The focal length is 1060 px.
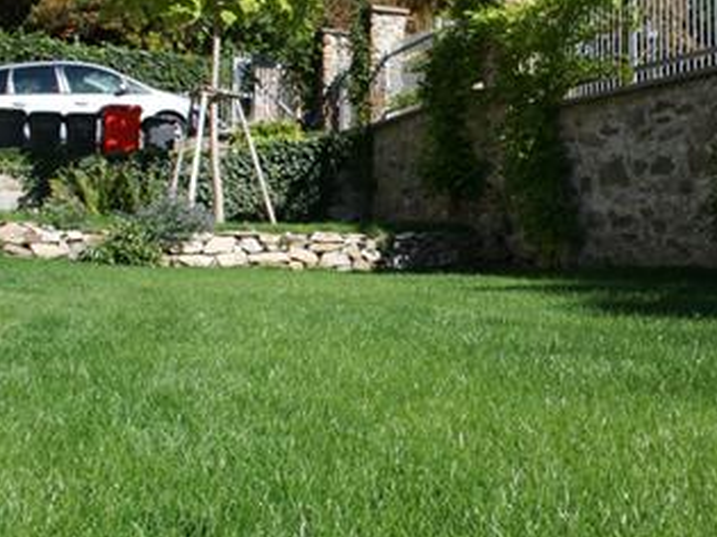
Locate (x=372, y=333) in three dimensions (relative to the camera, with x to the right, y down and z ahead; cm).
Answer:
(7, 33, 548)

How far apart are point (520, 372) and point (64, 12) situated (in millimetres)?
23615

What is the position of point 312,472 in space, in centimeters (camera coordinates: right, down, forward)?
(-11, 49, 265)

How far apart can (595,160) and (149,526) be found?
31.0ft

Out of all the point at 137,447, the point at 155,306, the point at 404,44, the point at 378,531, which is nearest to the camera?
the point at 378,531

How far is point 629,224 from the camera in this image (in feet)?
35.0

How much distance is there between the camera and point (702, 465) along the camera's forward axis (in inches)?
103

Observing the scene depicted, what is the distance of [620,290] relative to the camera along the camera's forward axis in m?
7.85

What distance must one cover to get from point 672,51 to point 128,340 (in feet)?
22.3

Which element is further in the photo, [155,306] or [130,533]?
[155,306]

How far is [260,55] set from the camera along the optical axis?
21476 mm

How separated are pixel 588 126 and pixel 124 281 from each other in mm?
5089

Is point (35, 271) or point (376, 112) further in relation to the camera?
point (376, 112)

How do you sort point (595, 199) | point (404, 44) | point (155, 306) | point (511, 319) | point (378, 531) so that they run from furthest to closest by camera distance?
1. point (404, 44)
2. point (595, 199)
3. point (155, 306)
4. point (511, 319)
5. point (378, 531)

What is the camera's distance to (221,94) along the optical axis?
44.5ft

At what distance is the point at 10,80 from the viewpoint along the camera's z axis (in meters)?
16.9

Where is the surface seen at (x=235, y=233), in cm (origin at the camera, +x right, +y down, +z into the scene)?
(-148, -44, 1307)

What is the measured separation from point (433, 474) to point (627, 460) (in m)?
0.50

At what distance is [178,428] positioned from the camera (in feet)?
10.5

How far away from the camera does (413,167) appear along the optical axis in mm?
15390

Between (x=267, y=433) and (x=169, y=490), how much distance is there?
633 millimetres

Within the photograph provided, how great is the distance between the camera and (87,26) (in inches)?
1026
